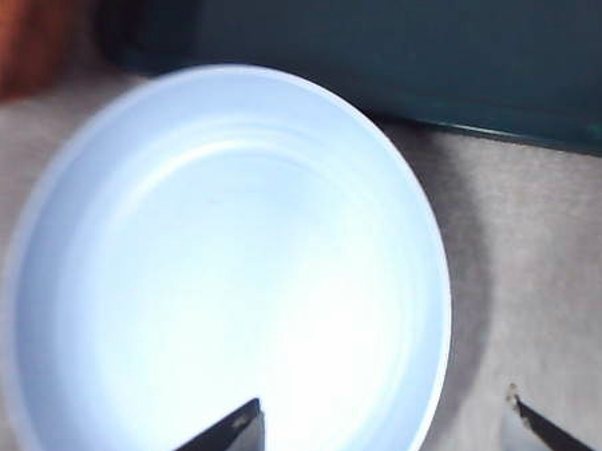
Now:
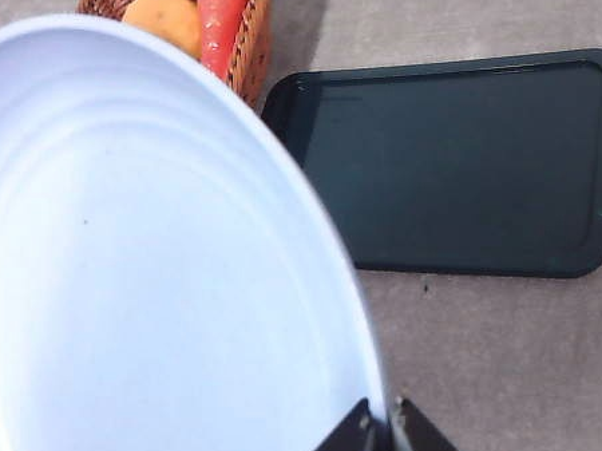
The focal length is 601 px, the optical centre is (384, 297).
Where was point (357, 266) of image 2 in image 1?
hidden
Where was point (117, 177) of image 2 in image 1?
out of view
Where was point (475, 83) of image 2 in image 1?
out of view
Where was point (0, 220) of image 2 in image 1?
out of view
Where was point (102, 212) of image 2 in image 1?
out of view
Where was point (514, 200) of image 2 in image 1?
[548, 6]
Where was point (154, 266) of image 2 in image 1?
out of view
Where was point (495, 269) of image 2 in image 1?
[502, 131]
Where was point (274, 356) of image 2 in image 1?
out of view
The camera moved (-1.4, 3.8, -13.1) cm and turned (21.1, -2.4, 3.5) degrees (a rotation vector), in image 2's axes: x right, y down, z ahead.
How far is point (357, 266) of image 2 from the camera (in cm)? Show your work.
In image 1: hidden, so can't triangulate
Depth ≈ 40.6 cm
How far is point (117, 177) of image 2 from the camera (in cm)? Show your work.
In image 1: out of view, so can't triangulate
Depth ≈ 16.5 cm
